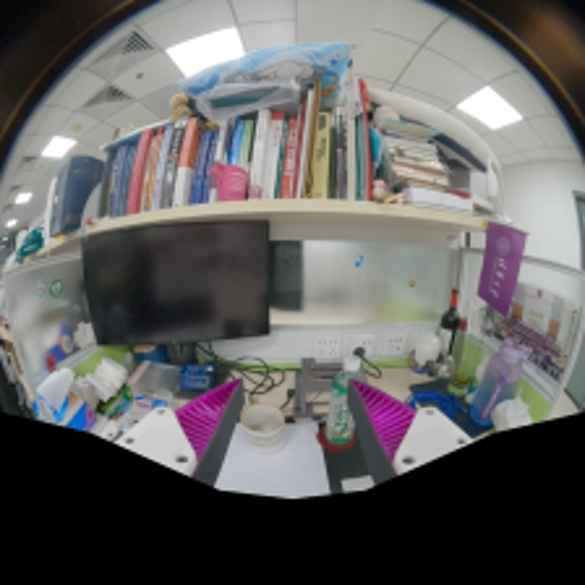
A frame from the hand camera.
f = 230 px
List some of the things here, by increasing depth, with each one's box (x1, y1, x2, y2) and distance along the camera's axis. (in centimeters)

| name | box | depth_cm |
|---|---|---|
| white paper sheet | [214, 420, 332, 499] | 34.1 |
| book | [248, 110, 272, 198] | 38.1 |
| clear green plastic bottle | [326, 355, 366, 444] | 38.1 |
| pink cup | [212, 162, 248, 201] | 38.7 |
| book | [261, 112, 285, 198] | 40.0 |
| book | [159, 118, 188, 209] | 40.9 |
| book | [172, 118, 201, 206] | 41.3 |
| book | [125, 128, 154, 214] | 41.6 |
| book | [279, 118, 298, 198] | 42.3 |
| book | [238, 120, 253, 172] | 43.7 |
| book | [311, 112, 332, 198] | 43.7 |
| white bowl | [240, 405, 285, 452] | 43.9 |
| book | [188, 131, 212, 204] | 47.1 |
| black monitor | [84, 222, 269, 345] | 51.9 |
| dark wine bottle | [439, 287, 460, 358] | 61.1 |

